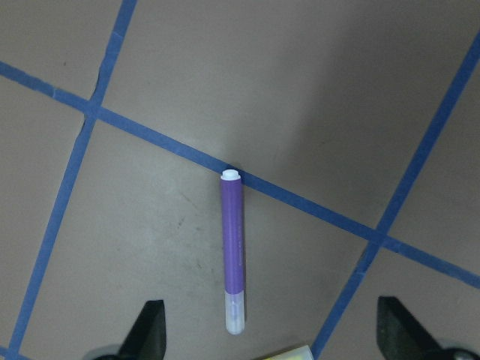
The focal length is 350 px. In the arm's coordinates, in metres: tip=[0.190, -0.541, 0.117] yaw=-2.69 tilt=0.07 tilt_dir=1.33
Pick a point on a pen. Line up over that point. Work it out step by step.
Pen: pixel (230, 183)
Spot straight below the gripper: (265, 228)
Gap right in the image ≈ -0.026 m
Gap up in the image ≈ 0.039 m
Image right, in the arm's axes = (cos(yaw), sin(yaw)) = (cos(-2.69), sin(-2.69)) = (-0.900, -0.436)
Image up, in the arm's axes = (-sin(yaw), cos(yaw)) = (0.436, -0.900)
Move = gap right · image right + gap up · image up = -0.026 · (-0.900, -0.436) + 0.039 · (0.436, -0.900) = (0.040, -0.024) m
Target = tip + move = (0.190, -0.541) + (0.040, -0.024) = (0.230, -0.565) m
Length of the move = √(0.040² + (-0.024)²) = 0.047 m
Lined up before moving (within 0.02 m)? 0.047 ≥ 0.02, so no
